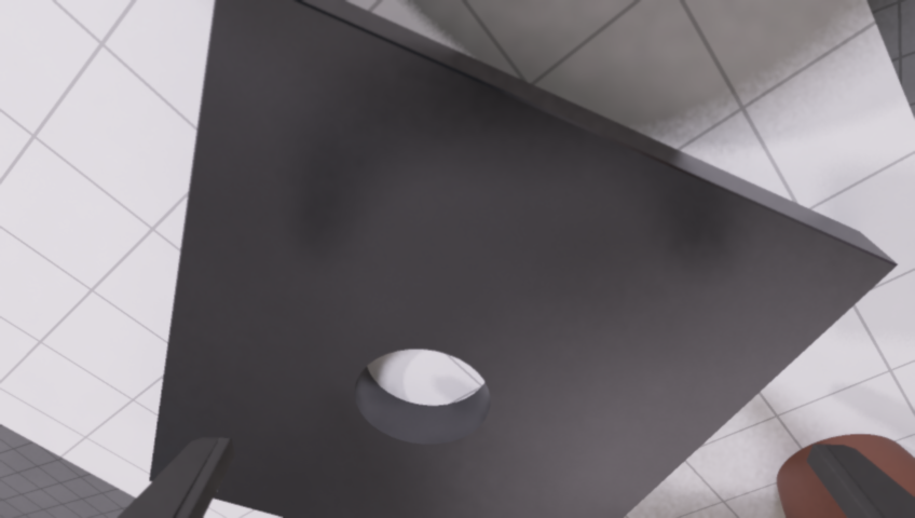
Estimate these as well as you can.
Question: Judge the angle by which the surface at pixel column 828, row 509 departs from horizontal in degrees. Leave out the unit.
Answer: 88

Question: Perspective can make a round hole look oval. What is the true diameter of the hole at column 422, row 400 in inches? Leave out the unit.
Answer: 1.5

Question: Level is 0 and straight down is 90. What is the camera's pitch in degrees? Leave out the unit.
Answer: 57

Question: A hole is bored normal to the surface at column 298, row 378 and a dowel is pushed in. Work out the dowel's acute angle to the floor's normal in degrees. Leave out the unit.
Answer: 0

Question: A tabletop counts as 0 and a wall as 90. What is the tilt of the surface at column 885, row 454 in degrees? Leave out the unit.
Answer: 82

